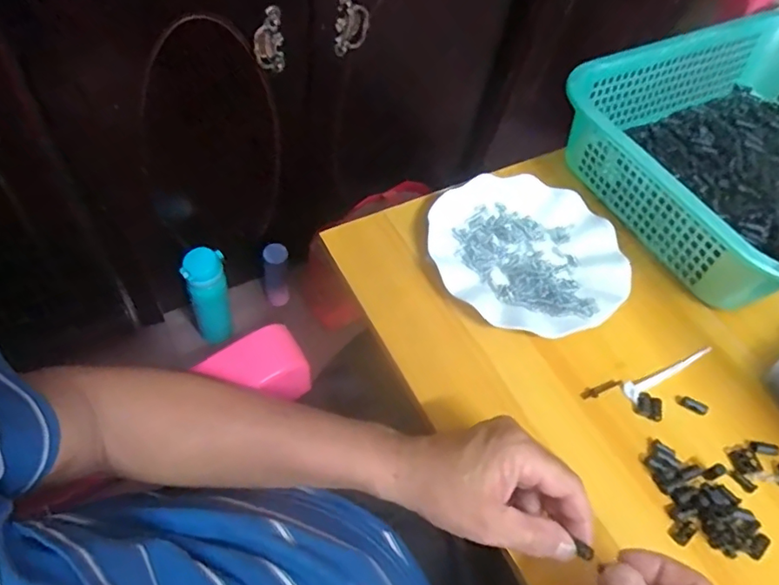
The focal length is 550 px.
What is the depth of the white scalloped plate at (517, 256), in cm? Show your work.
Endpoints: (428, 256), (626, 256)
Actual size ≈ 19.3 cm
Size in the image = 626 − 428 = 198 px
Depth = focal length × actual size / size in the image = 550 × 19.3 / 198 = 53.6 cm
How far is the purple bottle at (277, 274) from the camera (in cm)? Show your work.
Endpoints: (275, 242), (276, 306)
Actual size ≈ 11.6 cm
Size in the image = √((276 − 275)² + (306 − 242)²) = 64 px
Depth = focal length × actual size / size in the image = 550 × 11.6 / 64 = 99.7 cm
